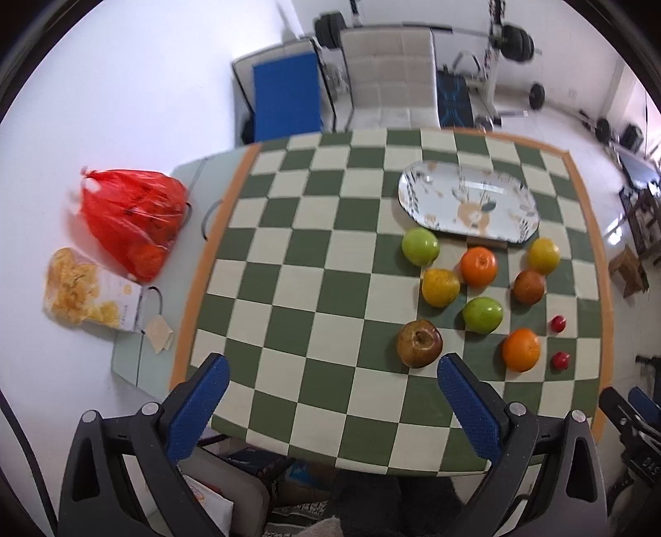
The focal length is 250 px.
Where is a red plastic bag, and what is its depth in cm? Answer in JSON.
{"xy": [134, 213], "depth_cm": 42.5}
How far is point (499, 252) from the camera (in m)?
0.367
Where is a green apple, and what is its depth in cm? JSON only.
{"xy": [421, 247], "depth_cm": 35.9}
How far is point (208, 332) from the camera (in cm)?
44.0
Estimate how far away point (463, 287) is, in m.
0.366
